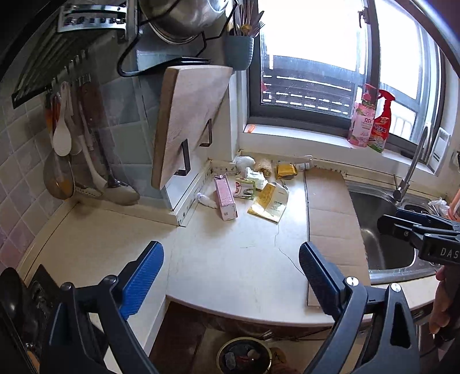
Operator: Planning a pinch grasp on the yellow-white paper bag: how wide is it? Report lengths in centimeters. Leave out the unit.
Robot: 8.7
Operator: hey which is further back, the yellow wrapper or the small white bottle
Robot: yellow wrapper
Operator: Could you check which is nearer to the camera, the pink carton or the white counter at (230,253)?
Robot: white counter
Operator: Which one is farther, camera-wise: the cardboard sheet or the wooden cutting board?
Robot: cardboard sheet
